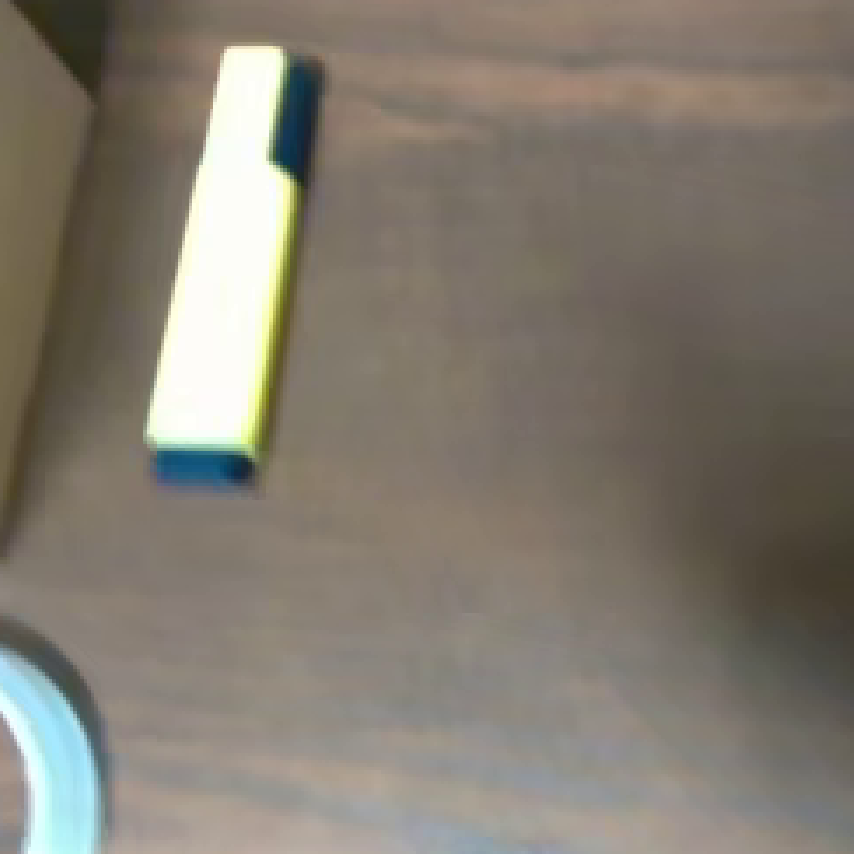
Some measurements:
More than 2 inches wide: is that true of the yellow highlighter?
No
Tell me the distance from the camera to the yellow highlighter.
10.8 inches
how long the yellow highlighter is?
4.4 inches
